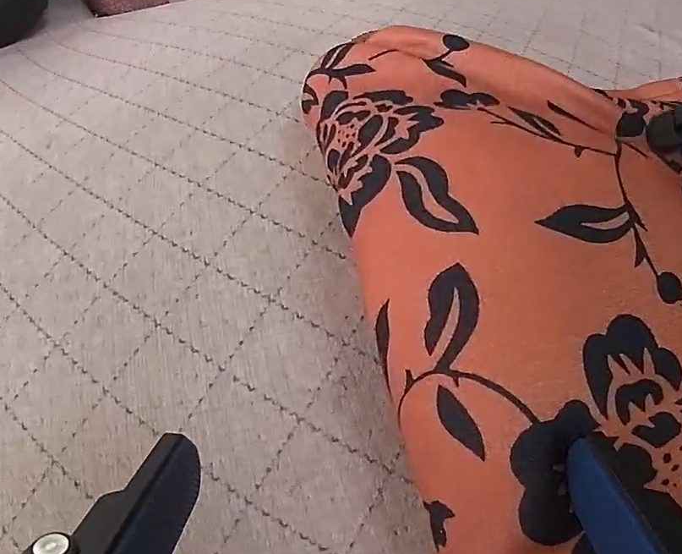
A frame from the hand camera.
**If I'm looking through this camera, how far away is point [96, 240]?
[A] 33.8 centimeters [B] 22.9 centimeters**
B

**Let me know the depth of point [100, 170].
[A] 57.0 centimeters [B] 26.4 centimeters**
B

**Compared with point [200, 221], is point [499, 474] closer to the camera?
[A] Yes [B] No**
A

**How far is point [110, 327] from where the picture was taken?
[A] 29.0 centimeters [B] 19.8 centimeters [C] 42.3 centimeters**
B

